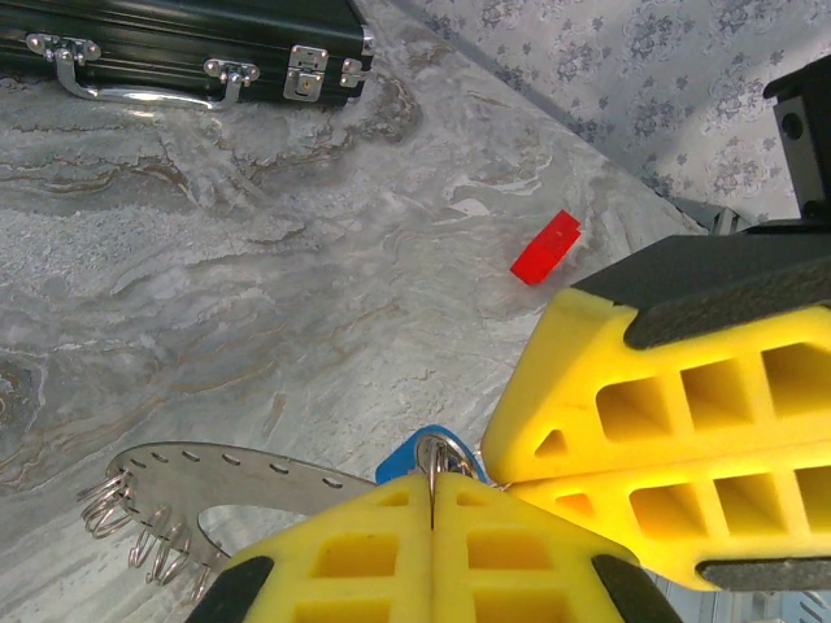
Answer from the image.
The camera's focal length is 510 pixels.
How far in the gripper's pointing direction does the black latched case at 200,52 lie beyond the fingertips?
approximately 299 mm
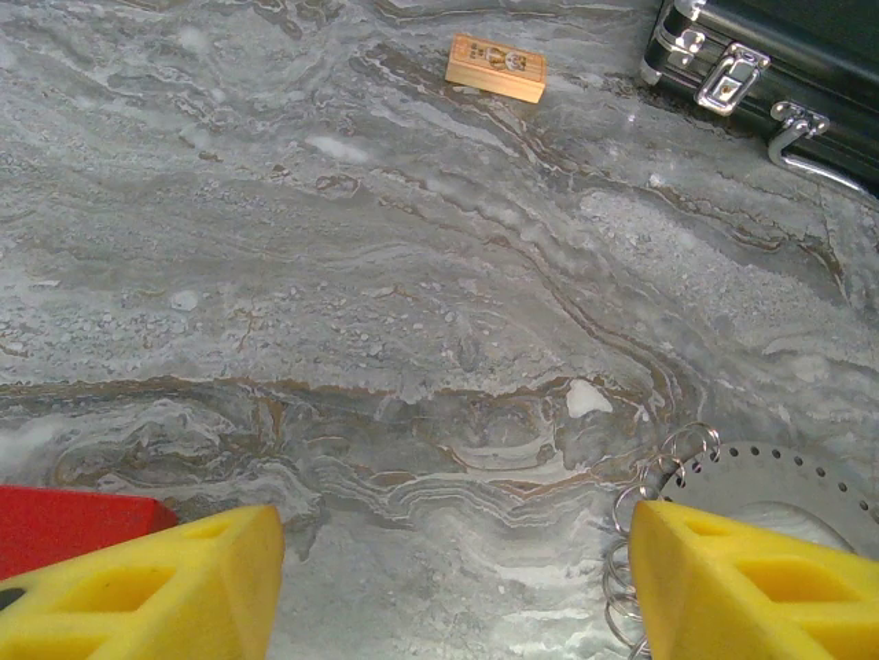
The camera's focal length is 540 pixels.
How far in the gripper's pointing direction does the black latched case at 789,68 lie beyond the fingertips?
approximately 283 mm
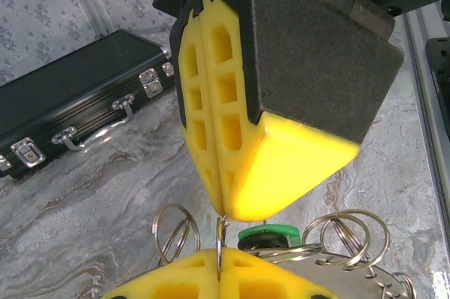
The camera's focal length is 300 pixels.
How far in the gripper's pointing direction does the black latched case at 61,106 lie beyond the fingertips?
approximately 316 mm
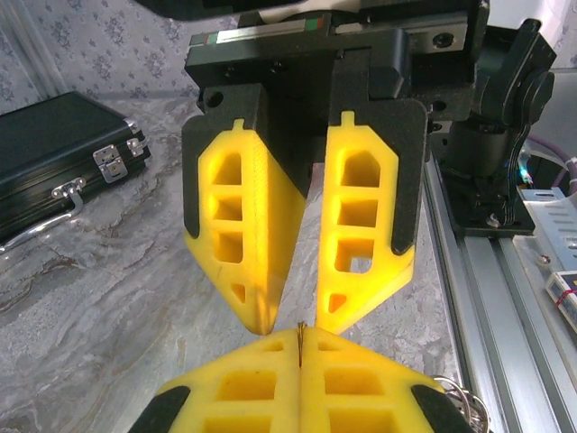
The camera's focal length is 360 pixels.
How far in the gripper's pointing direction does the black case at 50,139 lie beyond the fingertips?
approximately 327 mm
